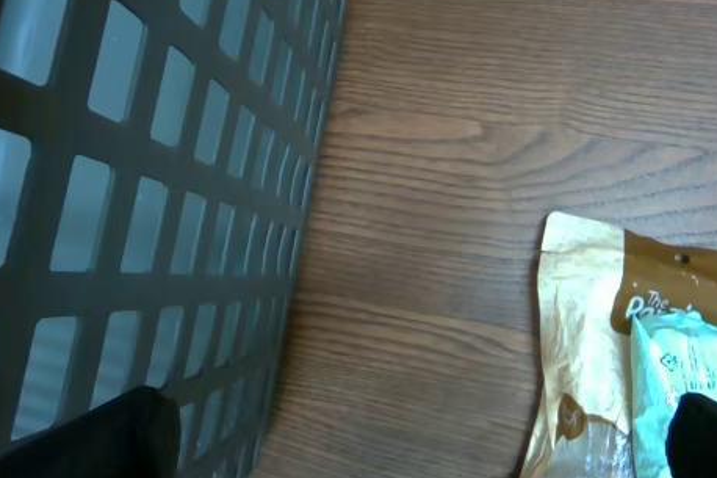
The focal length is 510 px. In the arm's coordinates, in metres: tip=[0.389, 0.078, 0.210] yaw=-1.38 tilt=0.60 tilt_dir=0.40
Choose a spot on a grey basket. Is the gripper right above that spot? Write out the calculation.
Grey basket: at (121, 93)
Going straight down, the gripper lands at: (461, 338)
Gap right in the image ≈ -0.070 m
Gap up in the image ≈ 0.071 m
Image right, in the arm's axes = (cos(yaw), sin(yaw)) = (cos(-1.38), sin(-1.38)) = (0.190, -0.982)
Image up, in the arm's axes = (-sin(yaw), cos(yaw)) = (0.982, 0.190)
Move = gap right · image right + gap up · image up = -0.070 · (0.190, -0.982) + 0.071 · (0.982, 0.190) = (0.056, 0.082) m
New position = tip + move = (0.389, 0.078) + (0.056, 0.082) = (0.445, 0.160) m
Length of the move = √(0.056² + 0.082²) = 0.099 m
Lined up (within 0.02 m)? 0.099 ≥ 0.02, so no
